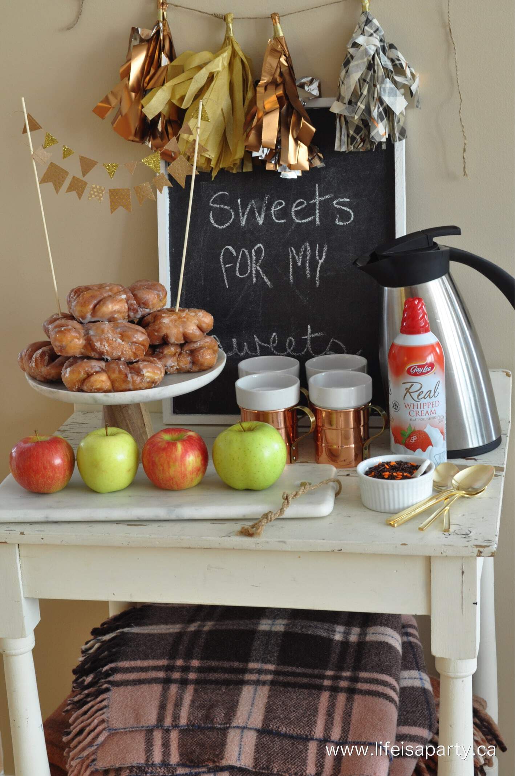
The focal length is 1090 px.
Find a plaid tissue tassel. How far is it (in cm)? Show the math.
Pixel: (372, 90)
Opposite edges: (366, 3), (368, 149)
Span in pixels = sqrt((368 - 366)^2 + (149 - 3)^2) = 146 px
Physical span ≈ 18.8 cm
Distance from the camera = focal length * physical span / span in pixels = 1090 * 18.8 / 146 = 140.4 cm
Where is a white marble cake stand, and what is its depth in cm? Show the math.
Pixel: (133, 400)
Opposite edges: (37, 392), (217, 376)
Span in pixels = sqrt((217 - 37)^2 + (392 - 376)^2) = 181 px
Physical span ≈ 21.9 cm
Distance from the camera = focal length * physical span / span in pixels = 1090 * 21.9 / 181 = 131.9 cm
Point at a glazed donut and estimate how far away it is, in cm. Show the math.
Pixel: (96, 338)
Opposite edges: (44, 331), (148, 344)
Span in pixels = sqrt((148 - 44)^2 + (344 - 331)^2) = 105 px
Physical span ≈ 12.4 cm
Distance from the camera = focal length * physical span / span in pixels = 1090 * 12.4 / 105 = 128.7 cm
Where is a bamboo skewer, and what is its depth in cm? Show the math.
Pixel: (40, 204)
Opposite edges: (21, 97), (59, 312)
Span in pixels = sqrt((59 - 21)^2 + (312 - 97)^2) = 218 px
Physical span ≈ 27.5 cm
Distance from the camera = focal length * physical span / span in pixels = 1090 * 27.5 / 218 = 137.5 cm
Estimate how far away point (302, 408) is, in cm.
134.7
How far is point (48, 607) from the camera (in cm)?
177.8
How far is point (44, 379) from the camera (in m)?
1.327
